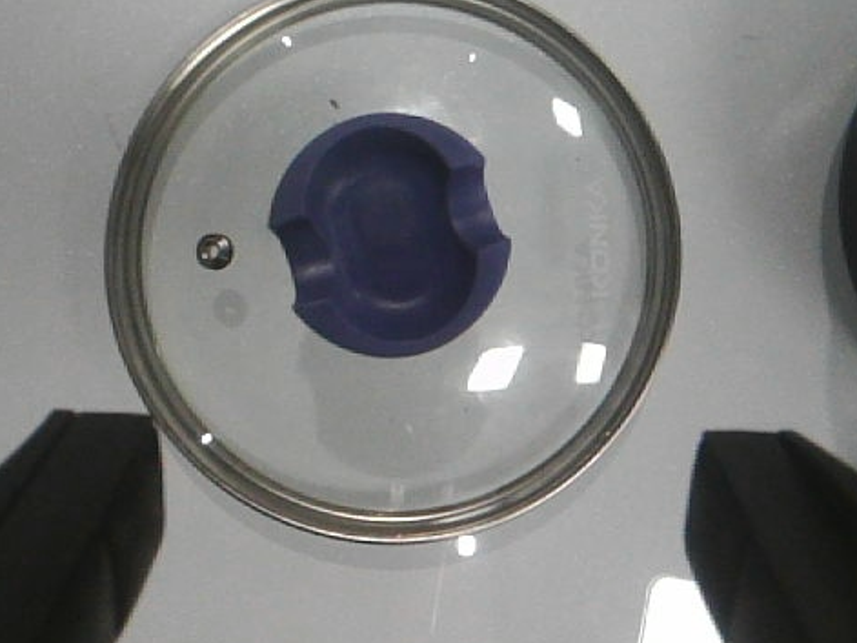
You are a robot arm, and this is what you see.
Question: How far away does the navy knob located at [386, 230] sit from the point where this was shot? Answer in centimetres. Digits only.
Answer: 23.3

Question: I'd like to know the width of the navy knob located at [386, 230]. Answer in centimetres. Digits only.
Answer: 5.3

